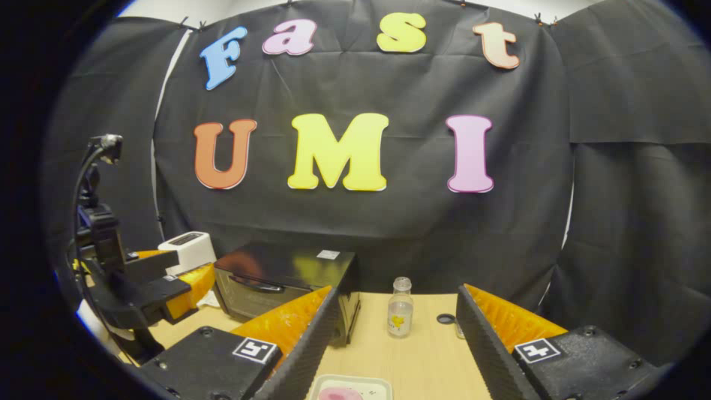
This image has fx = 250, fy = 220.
distance camera the spot at (311, 88)

The depth is 81.6 cm.

Could you estimate how much farther the spot at (430, 246) is from the camera than the spot at (213, 318)?

Close to 28.6 cm.

Find the distance between the spot at (362, 140) and the camera.

That's 81.8 cm.

does the spot at (425, 168) sit further than 200 cm away from the lens

no

